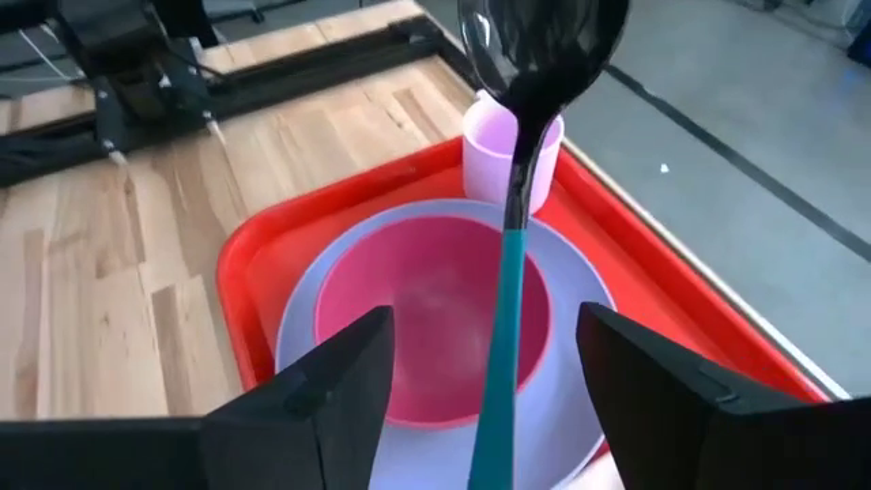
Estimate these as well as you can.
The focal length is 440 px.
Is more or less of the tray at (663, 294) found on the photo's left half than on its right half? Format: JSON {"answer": "less"}
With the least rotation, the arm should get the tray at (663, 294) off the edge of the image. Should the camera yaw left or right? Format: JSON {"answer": "left"}
